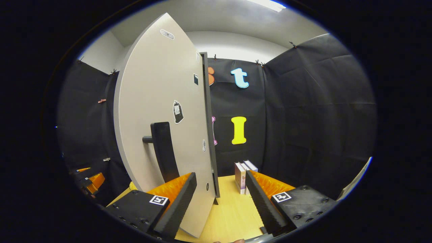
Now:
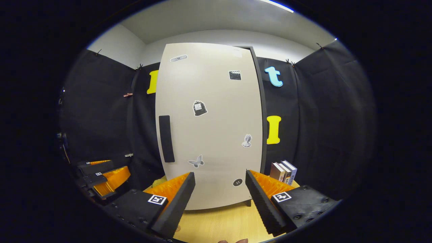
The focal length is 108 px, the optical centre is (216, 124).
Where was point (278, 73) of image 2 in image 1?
[245, 74]
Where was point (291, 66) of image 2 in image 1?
[260, 67]
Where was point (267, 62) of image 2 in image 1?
[235, 63]
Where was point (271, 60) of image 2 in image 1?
[240, 62]
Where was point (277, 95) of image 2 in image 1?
[243, 96]
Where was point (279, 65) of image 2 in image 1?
[248, 67]
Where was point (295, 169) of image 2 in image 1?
[255, 169]
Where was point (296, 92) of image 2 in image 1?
[263, 93]
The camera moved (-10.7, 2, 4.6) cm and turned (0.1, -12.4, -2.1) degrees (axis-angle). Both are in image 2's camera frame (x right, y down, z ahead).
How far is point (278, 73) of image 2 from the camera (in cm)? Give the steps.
In image 1: (245, 74)
Lens distortion: too large to triangulate
Estimated depth ≈ 87.7 cm
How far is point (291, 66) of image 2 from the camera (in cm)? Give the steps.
In image 1: (260, 67)
Lens distortion: too large to triangulate
Estimated depth ≈ 86.5 cm
